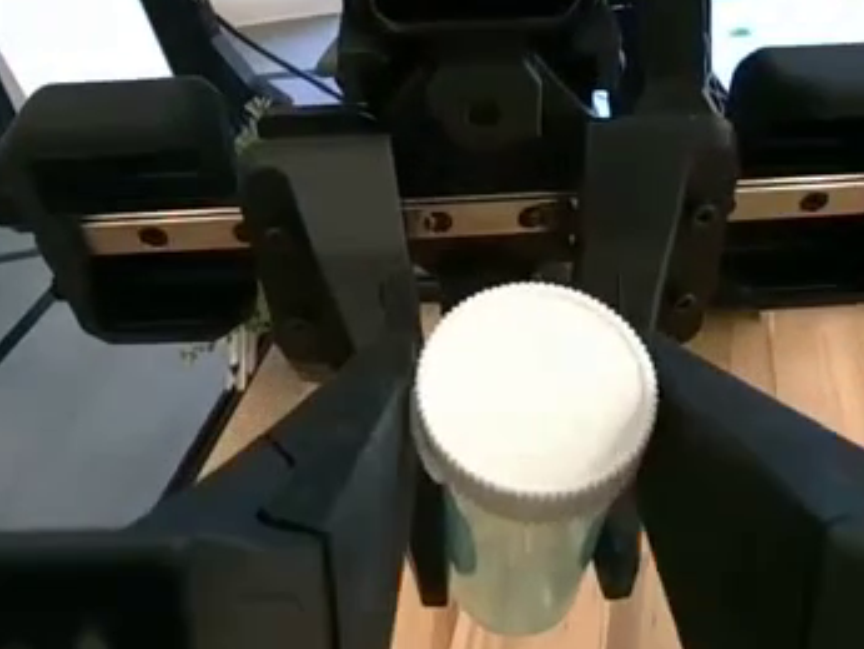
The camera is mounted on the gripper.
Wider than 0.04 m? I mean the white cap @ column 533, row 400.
no
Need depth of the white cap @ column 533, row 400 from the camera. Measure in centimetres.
8.8 cm
